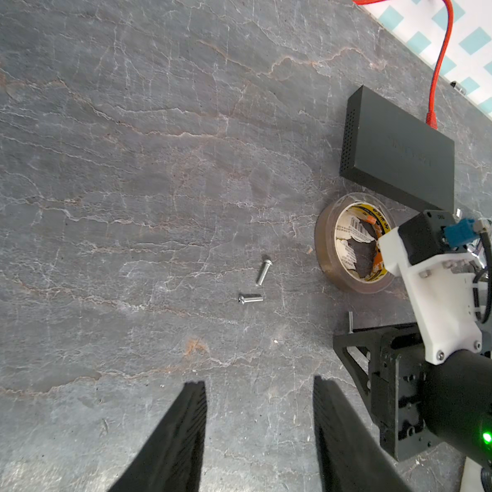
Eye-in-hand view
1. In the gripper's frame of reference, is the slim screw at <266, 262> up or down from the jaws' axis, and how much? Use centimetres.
Go 4.6 cm down.
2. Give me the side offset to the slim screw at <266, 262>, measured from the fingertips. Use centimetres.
Just about 1.1 cm to the right.
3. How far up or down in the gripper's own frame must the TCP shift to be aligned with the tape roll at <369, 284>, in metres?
It's 0.076 m down in the gripper's frame.
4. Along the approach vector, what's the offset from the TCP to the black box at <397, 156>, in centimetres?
It's 26.8 cm.
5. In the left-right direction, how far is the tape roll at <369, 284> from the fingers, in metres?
It's 0.116 m to the right.
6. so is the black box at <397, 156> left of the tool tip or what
no
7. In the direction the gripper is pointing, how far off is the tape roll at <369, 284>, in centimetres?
The tape roll at <369, 284> is 17.2 cm ahead.
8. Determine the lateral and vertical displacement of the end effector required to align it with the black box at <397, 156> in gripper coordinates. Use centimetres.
Go 16.5 cm to the right and 2.5 cm up.
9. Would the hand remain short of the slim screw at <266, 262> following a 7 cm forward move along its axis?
yes
